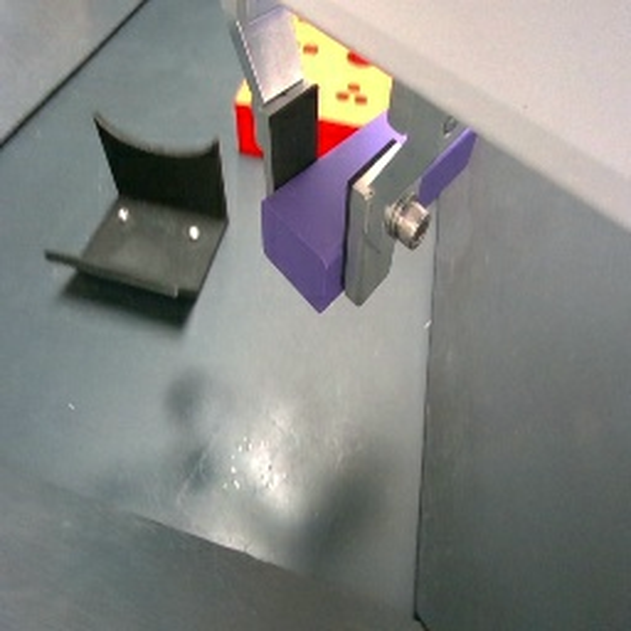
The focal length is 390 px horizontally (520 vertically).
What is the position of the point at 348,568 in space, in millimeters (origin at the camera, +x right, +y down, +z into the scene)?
(26, 122, 245)

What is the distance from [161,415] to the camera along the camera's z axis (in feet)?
0.958

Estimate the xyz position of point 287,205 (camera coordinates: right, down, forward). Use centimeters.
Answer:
(-0.8, -3.1, 14.7)

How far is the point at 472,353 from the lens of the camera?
11.12 inches

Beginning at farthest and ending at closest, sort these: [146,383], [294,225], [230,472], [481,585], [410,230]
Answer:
[146,383], [230,472], [481,585], [294,225], [410,230]

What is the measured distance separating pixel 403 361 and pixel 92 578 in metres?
0.239

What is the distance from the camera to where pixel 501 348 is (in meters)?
0.264

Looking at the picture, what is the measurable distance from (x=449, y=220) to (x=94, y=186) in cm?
37.5

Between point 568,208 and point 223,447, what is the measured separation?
0.925 feet

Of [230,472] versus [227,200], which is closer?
[230,472]

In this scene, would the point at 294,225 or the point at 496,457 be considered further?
the point at 496,457

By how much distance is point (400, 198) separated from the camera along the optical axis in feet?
0.393

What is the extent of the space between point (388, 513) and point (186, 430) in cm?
15.3

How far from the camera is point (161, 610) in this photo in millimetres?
192

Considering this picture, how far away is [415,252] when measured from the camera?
381 mm

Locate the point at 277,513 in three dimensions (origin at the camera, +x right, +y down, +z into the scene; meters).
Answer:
(-0.021, 0.101, 0.260)

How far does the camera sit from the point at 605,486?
183mm

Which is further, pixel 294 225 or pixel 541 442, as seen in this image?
pixel 541 442

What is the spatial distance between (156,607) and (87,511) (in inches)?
3.15

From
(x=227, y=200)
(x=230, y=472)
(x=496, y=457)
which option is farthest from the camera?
(x=227, y=200)

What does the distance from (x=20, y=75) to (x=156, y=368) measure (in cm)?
37.7

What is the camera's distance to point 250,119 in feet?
1.375

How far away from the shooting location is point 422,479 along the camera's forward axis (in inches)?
10.78
